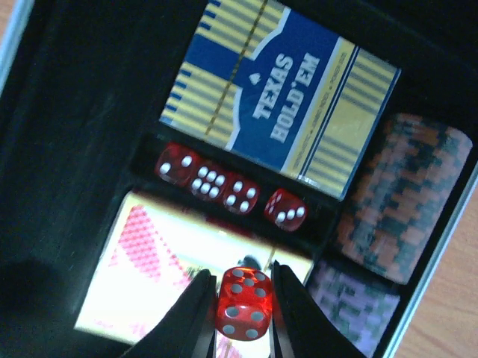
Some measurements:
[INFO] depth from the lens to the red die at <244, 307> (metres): 0.079
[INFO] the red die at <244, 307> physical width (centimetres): 1.5
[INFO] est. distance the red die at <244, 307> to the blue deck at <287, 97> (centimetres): 8.6
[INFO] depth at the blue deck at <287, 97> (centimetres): 12.6
